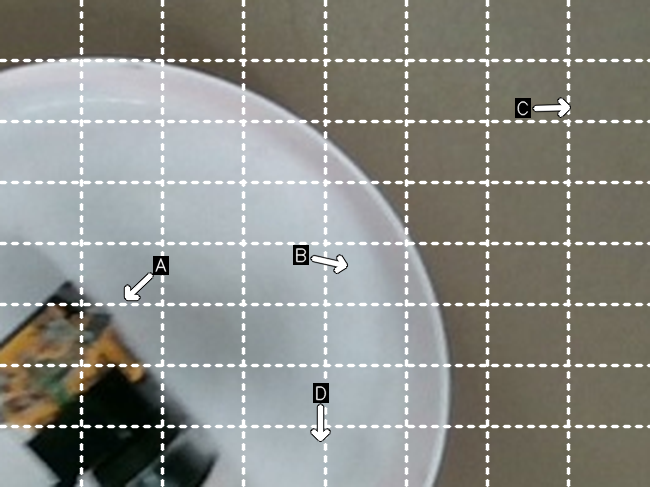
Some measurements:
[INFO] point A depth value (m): 0.266
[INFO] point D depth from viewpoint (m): 0.279
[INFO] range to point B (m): 0.264
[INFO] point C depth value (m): 0.265
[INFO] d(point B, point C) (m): 0.070
